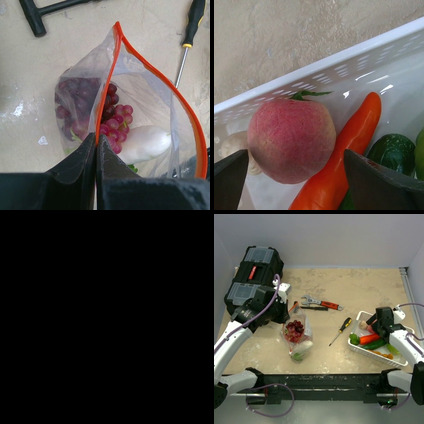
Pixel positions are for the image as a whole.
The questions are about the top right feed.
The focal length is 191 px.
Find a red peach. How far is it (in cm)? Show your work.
Pixel: (290, 144)
Opposite edges: (247, 139), (334, 143)
Apparent span = √((334 − 247)² + (143 − 139)²) = 87 px
Physical span ≈ 6.5 cm
Depth = focal length × physical span ÷ apparent span = 191 × 6.5 ÷ 87 = 14.3 cm
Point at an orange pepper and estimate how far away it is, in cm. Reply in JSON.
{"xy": [353, 139], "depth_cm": 15.7}
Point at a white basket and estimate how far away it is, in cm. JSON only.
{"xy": [253, 94], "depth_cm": 12.2}
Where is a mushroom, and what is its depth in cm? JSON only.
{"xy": [236, 142], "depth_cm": 17.3}
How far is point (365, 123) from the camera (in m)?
0.157
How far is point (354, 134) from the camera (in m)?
0.157
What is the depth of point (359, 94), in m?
0.180
